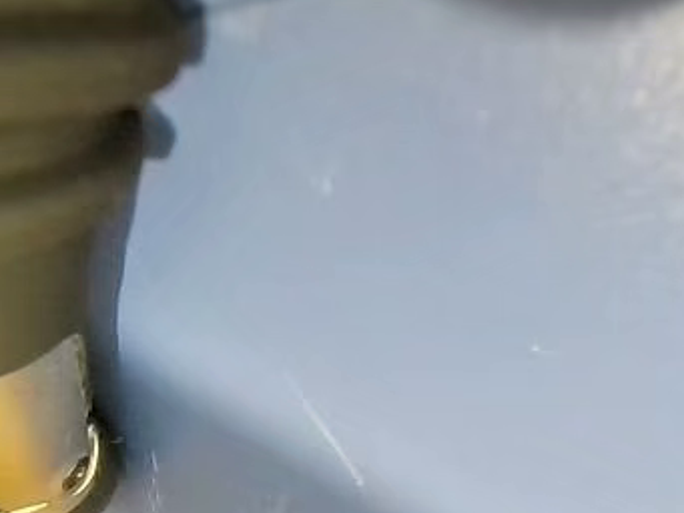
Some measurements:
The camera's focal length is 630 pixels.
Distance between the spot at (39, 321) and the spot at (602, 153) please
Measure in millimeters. 61 millimeters
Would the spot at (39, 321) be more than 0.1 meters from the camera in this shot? nope
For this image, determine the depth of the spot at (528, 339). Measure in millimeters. 77 millimeters
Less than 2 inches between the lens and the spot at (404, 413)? nope
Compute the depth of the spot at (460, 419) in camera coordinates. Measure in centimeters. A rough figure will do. 9 centimeters
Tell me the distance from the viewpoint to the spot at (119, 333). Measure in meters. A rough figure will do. 0.09 meters
